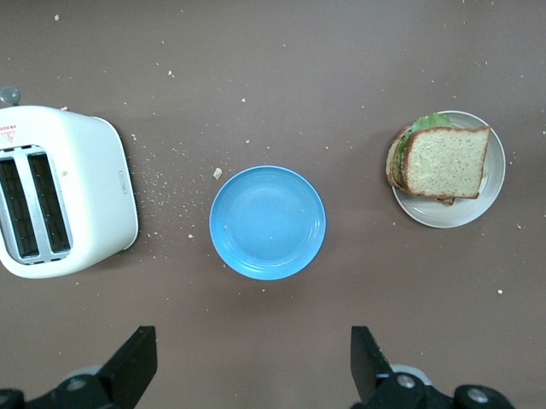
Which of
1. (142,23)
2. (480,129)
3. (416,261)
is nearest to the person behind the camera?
(480,129)

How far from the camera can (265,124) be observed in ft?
1.854

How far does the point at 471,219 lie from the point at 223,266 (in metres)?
0.445

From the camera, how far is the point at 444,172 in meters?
0.502

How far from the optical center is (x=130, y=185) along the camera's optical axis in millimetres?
556

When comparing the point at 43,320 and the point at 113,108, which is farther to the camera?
the point at 43,320

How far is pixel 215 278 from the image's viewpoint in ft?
1.964

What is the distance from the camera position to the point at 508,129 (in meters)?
0.571

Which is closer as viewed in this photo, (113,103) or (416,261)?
(113,103)

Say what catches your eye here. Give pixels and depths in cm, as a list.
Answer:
- white toaster (60, 192): 41.0 cm
- sandwich (445, 160): 49.7 cm
- blue plate (267, 221): 58.1 cm
- beige plate (467, 215): 57.7 cm

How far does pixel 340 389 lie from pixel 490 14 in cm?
71.6

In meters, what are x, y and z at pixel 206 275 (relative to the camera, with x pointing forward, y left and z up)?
(0.598, 0.126, -0.122)

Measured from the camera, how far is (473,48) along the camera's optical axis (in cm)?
55.3

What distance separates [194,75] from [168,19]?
0.098 meters

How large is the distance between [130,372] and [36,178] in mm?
401

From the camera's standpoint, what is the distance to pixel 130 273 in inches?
23.41

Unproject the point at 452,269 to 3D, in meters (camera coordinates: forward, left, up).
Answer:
(0.603, -0.324, -0.113)

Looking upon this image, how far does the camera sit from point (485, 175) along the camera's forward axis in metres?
0.570
